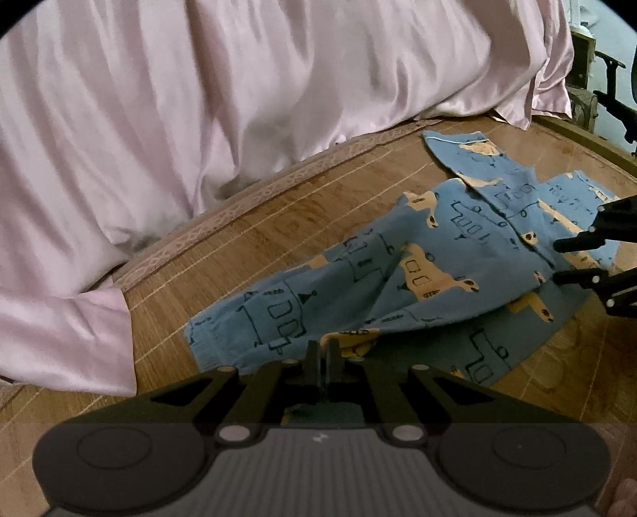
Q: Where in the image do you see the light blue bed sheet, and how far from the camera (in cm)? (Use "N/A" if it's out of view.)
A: N/A
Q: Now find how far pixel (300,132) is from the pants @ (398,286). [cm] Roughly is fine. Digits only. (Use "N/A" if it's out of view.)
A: 28
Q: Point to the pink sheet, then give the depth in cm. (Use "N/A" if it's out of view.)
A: (199,100), 29 cm
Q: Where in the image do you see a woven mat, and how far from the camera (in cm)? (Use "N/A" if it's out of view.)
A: (259,239), 30 cm
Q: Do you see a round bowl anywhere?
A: No.
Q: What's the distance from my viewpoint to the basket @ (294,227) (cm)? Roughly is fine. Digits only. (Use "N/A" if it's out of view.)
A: N/A
